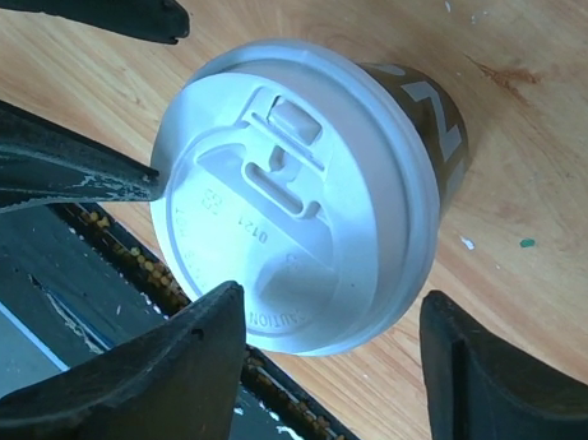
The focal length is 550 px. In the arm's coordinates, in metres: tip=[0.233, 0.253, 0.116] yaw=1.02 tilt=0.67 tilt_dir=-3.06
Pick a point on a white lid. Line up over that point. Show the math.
White lid: at (296, 207)
Going straight down, the gripper lands at: (331, 295)
Error right in the image ≈ -0.008 m
Error up in the image ≈ 0.026 m
Image right, in the arm's axes = (cos(yaw), sin(yaw)) = (cos(1.02), sin(1.02)) = (0.523, 0.852)
Image up, in the arm's axes = (-sin(yaw), cos(yaw)) = (-0.852, 0.523)
Move = error right × image right + error up × image up = -0.008 × (0.523, 0.852) + 0.026 × (-0.852, 0.523) = (-0.026, 0.007) m
Target = tip + move = (0.233, 0.253) + (-0.026, 0.007) = (0.207, 0.260) m
Distance to move = √((-0.026)² + 0.007²) = 0.027 m
Lined up to begin with (within 0.02 m)? 0.027 ≥ 0.02, so no
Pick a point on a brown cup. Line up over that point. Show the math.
Brown cup: at (416, 92)
Going straight down, the gripper lands at: (331, 295)
Error right in the image ≈ -0.002 m
Error up in the image ≈ 0.047 m
Image right, in the arm's axes = (cos(yaw), sin(yaw)) = (cos(1.02), sin(1.02)) = (0.523, 0.852)
Image up, in the arm's axes = (-sin(yaw), cos(yaw)) = (-0.852, 0.523)
Move = error right × image right + error up × image up = -0.002 × (0.523, 0.852) + 0.047 × (-0.852, 0.523) = (-0.041, 0.023) m
Target = tip + move = (0.233, 0.253) + (-0.041, 0.023) = (0.192, 0.276) m
Distance to move = √((-0.041)² + 0.023²) = 0.047 m
Lined up to begin with (within 0.02 m)? 0.047 ≥ 0.02, so no
